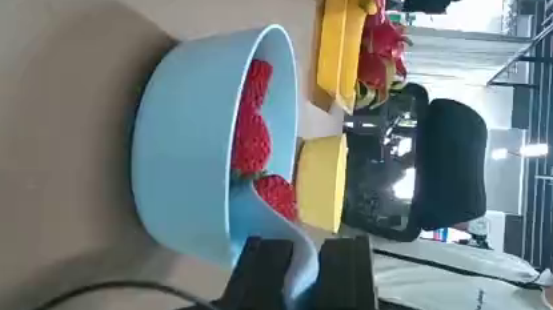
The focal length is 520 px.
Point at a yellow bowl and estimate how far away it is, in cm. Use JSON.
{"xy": [320, 170], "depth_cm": 56.8}
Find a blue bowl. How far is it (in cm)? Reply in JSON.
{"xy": [191, 100], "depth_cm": 19.7}
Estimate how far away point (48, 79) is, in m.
0.158
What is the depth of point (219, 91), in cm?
19.5
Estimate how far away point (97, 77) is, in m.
0.185
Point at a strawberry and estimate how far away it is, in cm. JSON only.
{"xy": [252, 144], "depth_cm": 24.7}
